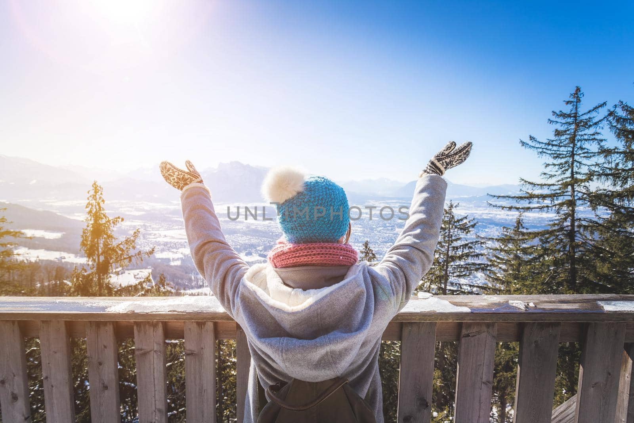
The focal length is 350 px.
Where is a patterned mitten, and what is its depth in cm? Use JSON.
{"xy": [447, 158], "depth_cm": 103.6}
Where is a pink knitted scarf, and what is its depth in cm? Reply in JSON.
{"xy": [311, 254], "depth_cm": 82.0}
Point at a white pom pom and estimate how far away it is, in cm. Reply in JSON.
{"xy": [282, 184], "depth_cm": 83.6}
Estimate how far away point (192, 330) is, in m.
1.025
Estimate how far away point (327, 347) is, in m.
0.719
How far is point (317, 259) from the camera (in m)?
0.817
